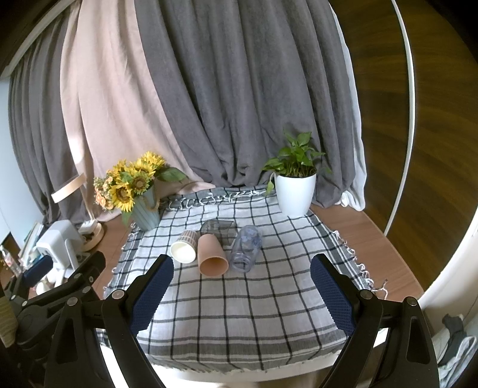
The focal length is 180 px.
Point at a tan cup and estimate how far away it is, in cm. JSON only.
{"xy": [213, 263], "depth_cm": 45.9}
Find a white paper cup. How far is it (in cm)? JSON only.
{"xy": [183, 248], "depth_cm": 47.3}
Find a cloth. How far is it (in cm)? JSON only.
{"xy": [238, 73], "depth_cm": 47.0}
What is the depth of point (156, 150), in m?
0.64
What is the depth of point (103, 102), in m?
0.47
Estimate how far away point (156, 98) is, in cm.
58.0
